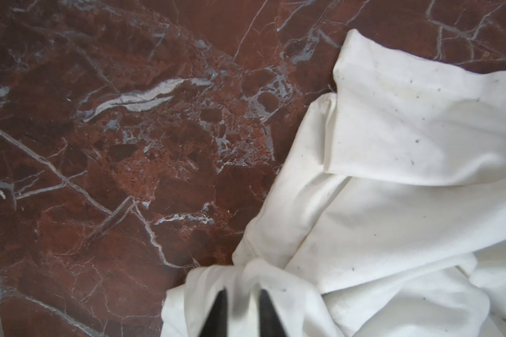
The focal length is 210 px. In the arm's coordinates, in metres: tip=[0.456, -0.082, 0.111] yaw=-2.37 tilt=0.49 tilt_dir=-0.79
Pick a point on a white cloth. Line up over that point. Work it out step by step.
White cloth: at (395, 224)
Spot straight below the gripper: (241, 246)
Gap right in the image ≈ 0.120 m
Gap up in the image ≈ 0.023 m
Image right, in the arm's axes = (cos(yaw), sin(yaw)) = (cos(-2.37), sin(-2.37)) = (-0.717, -0.697)
Image up, in the arm's axes = (-sin(yaw), cos(yaw)) = (0.697, -0.717)
Move = gap right × image right + gap up × image up = 0.120 × (-0.717, -0.697) + 0.023 × (0.697, -0.717) = (-0.070, -0.100) m
New position = tip + move = (0.456, -0.082) + (-0.070, -0.100) = (0.386, -0.182) m
Length of the move = √((-0.070)² + (-0.100)²) = 0.122 m
Lined up before the move (within 0.02 m)? 0.122 ≥ 0.02, so no
